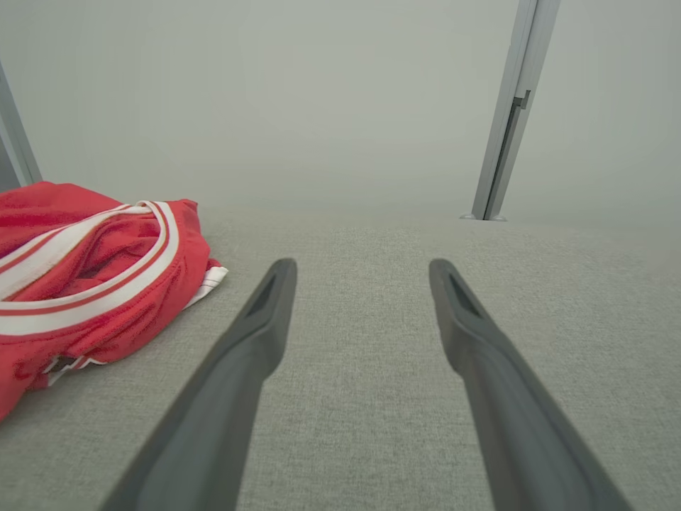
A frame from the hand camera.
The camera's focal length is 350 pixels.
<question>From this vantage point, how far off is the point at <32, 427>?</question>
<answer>8.5 inches</answer>
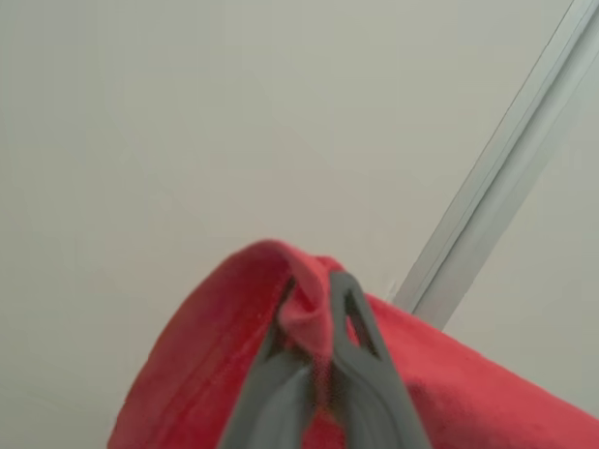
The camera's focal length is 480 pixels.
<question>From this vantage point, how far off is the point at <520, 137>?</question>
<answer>18.1 inches</answer>
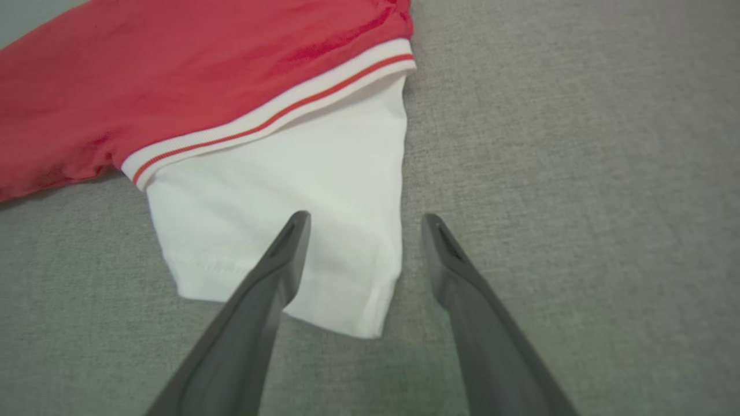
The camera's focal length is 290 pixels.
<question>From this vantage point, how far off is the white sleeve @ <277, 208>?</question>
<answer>5.1 inches</answer>
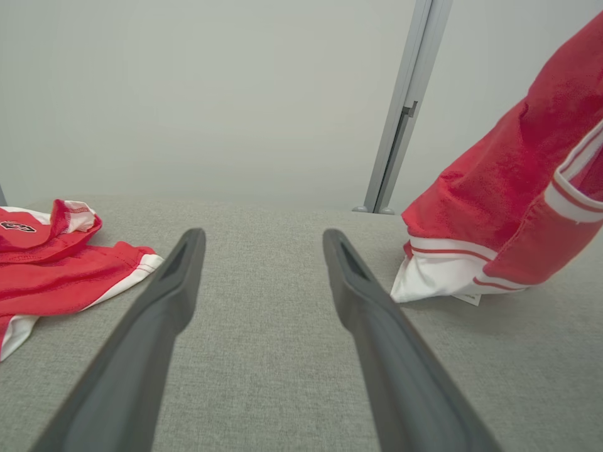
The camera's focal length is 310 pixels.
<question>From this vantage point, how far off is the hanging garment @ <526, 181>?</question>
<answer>9.6 inches</answer>
